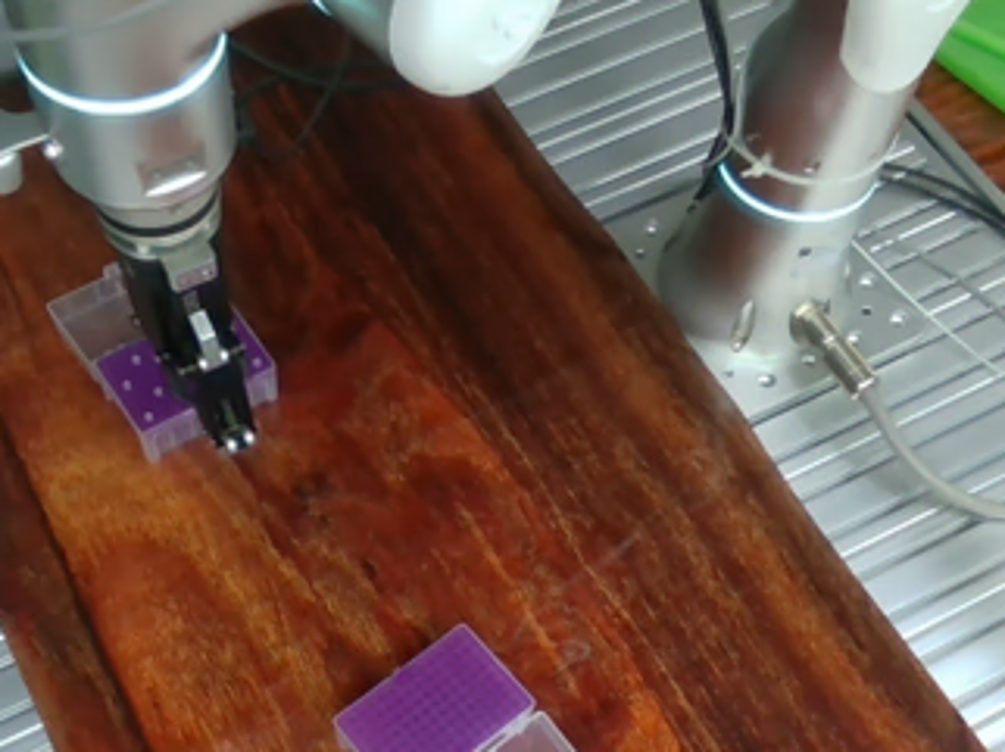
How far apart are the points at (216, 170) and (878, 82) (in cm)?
47.7
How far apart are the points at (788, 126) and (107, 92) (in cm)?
53.5
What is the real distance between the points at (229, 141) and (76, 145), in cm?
8.3
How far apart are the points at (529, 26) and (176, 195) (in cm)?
20.2
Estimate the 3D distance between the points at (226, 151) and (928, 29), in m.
0.483
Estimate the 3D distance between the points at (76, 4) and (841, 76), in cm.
54.8
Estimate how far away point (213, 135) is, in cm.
72.7
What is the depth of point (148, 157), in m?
0.708
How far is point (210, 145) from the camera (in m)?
0.729
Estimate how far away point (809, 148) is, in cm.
101.7
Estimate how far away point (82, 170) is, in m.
0.721
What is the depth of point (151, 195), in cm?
73.2
